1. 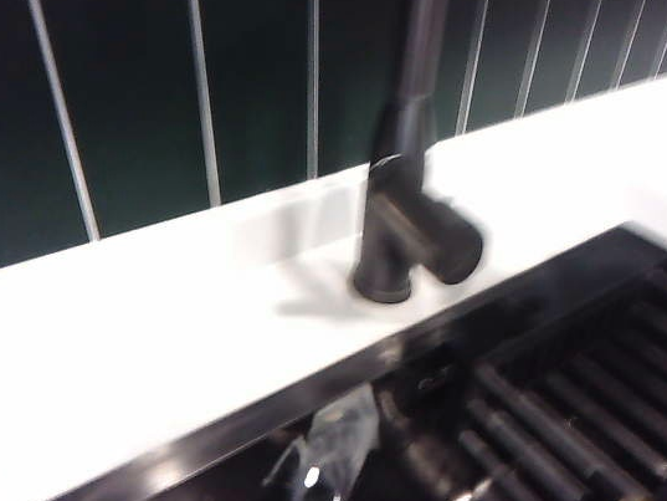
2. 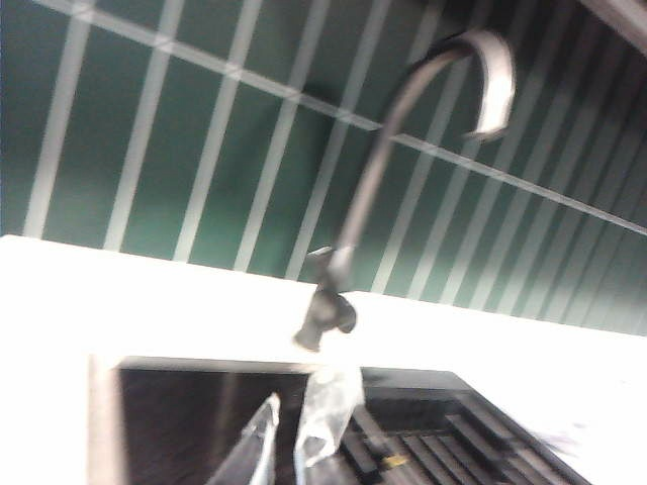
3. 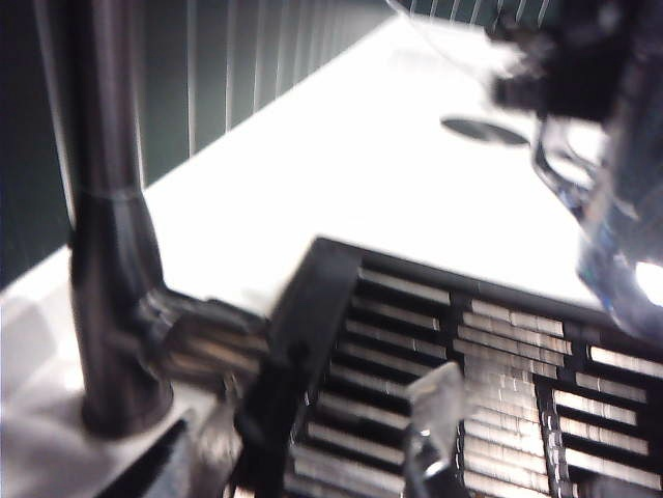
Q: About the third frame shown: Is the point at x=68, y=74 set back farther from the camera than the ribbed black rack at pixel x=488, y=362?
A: No.
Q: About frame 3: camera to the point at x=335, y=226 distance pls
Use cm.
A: The photo places the point at x=335, y=226 at a depth of 48.3 cm.
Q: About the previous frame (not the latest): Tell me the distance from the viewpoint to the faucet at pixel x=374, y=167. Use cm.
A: The faucet at pixel x=374, y=167 lies at roughly 55.5 cm from the camera.
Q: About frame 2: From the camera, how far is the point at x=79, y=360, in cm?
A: The depth of the point at x=79, y=360 is 41.0 cm.
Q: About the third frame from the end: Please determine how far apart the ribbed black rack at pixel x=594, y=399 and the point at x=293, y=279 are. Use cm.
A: The 3D distance between the ribbed black rack at pixel x=594, y=399 and the point at x=293, y=279 comes to 24.1 cm.
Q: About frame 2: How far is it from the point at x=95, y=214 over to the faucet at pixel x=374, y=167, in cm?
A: Going straight from the point at x=95, y=214 to the faucet at pixel x=374, y=167 covers 32.2 cm.
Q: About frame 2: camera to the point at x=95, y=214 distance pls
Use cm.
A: Along the camera's viewing axis, the point at x=95, y=214 is 51.1 cm out.
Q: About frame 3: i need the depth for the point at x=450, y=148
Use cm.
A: The point at x=450, y=148 has a depth from the camera of 74.5 cm.
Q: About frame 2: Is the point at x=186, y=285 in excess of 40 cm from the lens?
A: Yes.
